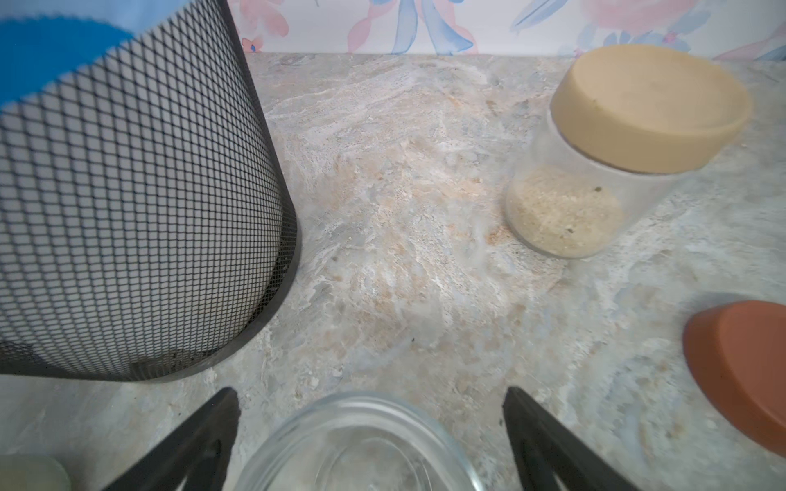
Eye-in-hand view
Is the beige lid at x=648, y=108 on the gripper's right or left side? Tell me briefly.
Right, that's it.
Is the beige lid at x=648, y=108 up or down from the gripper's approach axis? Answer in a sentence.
Move up.
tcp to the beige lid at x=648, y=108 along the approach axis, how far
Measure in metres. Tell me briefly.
About 0.095 metres, forward only.
